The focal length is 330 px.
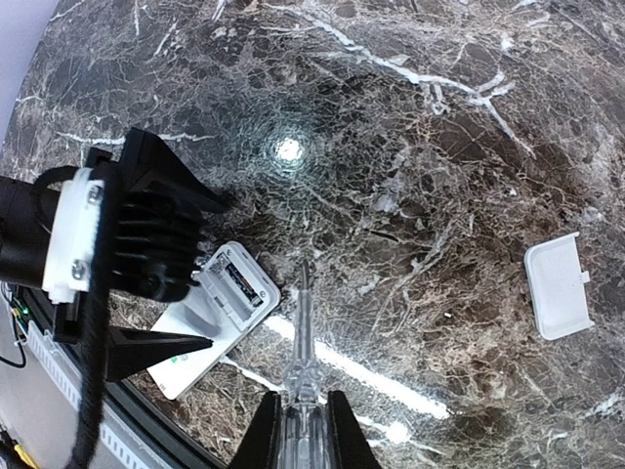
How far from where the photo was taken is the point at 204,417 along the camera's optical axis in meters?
0.24

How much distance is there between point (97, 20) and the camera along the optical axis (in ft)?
1.08

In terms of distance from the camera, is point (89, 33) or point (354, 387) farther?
point (89, 33)

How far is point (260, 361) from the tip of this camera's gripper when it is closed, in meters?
0.14

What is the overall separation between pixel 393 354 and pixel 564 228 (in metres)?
0.13

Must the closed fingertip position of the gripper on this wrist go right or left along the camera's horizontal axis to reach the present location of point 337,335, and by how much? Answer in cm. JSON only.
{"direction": "right", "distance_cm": 2.1}

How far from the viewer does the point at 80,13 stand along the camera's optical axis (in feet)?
1.16

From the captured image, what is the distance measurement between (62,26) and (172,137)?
1.318 ft

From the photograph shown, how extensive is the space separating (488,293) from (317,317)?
0.11 metres

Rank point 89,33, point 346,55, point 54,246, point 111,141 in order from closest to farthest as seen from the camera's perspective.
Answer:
point 54,246, point 346,55, point 111,141, point 89,33

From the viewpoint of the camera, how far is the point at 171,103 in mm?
261

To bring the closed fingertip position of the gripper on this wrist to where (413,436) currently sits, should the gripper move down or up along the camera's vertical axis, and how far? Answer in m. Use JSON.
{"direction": "down", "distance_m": 0.078}

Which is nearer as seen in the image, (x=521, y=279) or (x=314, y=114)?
(x=521, y=279)

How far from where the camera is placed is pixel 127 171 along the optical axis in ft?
0.50

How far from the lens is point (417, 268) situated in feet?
0.61

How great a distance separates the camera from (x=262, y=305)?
21.1 centimetres

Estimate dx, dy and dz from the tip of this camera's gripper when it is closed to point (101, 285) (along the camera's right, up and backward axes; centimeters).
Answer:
(-6.6, 3.6, -0.1)

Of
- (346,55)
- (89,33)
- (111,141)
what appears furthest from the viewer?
(89,33)

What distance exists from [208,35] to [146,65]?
77 mm

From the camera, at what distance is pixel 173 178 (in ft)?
0.58

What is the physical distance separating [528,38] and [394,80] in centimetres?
10.1

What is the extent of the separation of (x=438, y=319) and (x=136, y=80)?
1.099 feet

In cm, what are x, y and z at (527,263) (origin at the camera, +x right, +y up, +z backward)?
(12.6, -1.6, -15.9)

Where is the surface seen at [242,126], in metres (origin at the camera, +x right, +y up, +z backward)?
(-0.044, 0.079, -0.232)

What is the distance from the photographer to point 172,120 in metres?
0.26

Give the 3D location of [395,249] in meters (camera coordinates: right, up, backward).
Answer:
(0.054, -0.008, -0.192)

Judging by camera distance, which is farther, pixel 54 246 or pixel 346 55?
pixel 346 55
